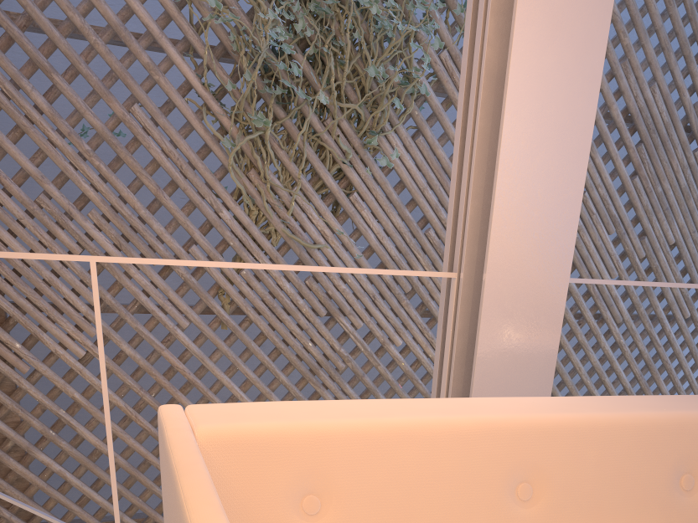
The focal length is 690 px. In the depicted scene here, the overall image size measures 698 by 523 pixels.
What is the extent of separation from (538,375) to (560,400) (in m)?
0.32

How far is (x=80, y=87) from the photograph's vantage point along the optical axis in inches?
150

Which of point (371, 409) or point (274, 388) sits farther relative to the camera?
point (274, 388)

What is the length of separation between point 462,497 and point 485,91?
2.28 feet

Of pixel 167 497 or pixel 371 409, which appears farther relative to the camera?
pixel 371 409

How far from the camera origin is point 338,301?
2738mm

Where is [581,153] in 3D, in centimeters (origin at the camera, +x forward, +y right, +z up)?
(117, 34, 15)

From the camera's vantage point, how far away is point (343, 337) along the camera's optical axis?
111 inches

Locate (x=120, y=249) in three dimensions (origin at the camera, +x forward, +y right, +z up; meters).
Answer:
(2.49, -0.75, 0.03)

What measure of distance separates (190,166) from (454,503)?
2.06 meters

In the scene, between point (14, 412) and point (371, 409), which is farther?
point (14, 412)

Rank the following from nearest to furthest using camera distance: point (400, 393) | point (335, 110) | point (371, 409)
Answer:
1. point (371, 409)
2. point (335, 110)
3. point (400, 393)

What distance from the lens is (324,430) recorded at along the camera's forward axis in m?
0.68

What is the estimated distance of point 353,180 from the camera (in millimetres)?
2754

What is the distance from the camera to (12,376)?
228 centimetres

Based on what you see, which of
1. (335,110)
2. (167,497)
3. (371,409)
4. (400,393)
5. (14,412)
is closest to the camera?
(167,497)

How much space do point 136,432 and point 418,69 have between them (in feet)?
7.61

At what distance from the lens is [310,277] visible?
269 centimetres

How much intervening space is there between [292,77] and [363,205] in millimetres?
447

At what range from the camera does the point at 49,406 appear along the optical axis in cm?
232

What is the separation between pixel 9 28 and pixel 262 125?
2.41 feet

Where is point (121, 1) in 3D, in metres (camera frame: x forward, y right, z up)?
(3.86, -1.03, 1.08)

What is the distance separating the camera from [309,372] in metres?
2.70
